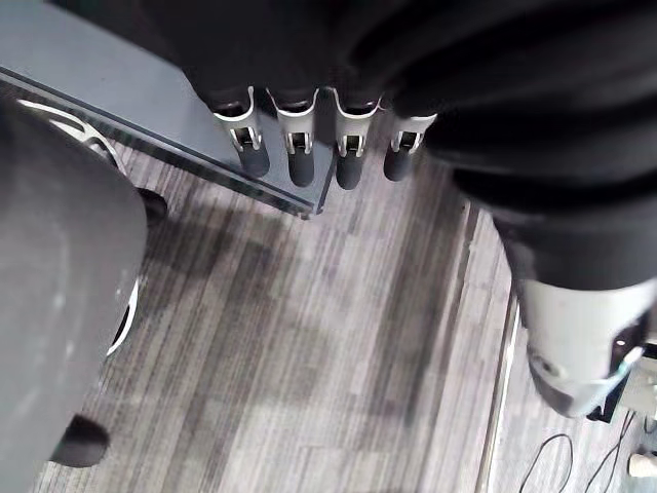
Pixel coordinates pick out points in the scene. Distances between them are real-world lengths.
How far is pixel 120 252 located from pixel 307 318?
51.5 centimetres

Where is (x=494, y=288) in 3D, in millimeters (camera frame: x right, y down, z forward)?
(434, 90, 877)

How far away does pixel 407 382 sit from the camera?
29.75 inches

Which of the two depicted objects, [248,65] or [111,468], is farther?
[111,468]

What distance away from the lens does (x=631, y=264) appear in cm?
7.1

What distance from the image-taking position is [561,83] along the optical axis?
0.162 feet

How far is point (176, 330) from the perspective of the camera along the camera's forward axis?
550 mm

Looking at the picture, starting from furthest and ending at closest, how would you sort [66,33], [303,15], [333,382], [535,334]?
1. [333,382]
2. [66,33]
3. [535,334]
4. [303,15]

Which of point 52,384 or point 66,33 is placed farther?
point 66,33

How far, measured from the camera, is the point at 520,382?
3.070 feet

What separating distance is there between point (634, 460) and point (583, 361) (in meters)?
1.732

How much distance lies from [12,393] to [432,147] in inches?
6.48

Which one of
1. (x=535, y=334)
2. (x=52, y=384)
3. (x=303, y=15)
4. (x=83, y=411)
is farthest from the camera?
(x=83, y=411)

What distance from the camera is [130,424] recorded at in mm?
524

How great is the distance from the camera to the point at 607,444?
115.7 cm

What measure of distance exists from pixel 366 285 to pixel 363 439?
347 millimetres

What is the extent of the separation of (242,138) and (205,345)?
52.8 cm

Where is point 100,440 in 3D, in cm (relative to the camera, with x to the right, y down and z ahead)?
(-38.4, 29.6, 50.1)

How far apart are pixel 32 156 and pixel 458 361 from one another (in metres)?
0.888

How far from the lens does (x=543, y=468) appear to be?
0.993 m

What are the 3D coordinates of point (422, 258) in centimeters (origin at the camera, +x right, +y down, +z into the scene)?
(20.5, 0.6, 76.8)

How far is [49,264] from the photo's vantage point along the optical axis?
0.369 ft

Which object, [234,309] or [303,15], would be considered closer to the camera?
[303,15]
